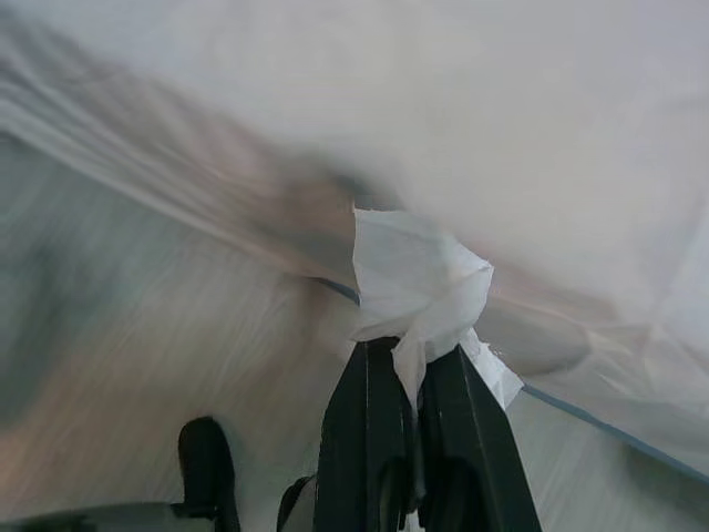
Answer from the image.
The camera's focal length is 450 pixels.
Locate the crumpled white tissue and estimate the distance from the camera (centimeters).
(419, 289), 8.7 cm
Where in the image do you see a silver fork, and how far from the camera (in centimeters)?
Not found
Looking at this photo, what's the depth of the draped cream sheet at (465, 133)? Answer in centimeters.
20.7 cm
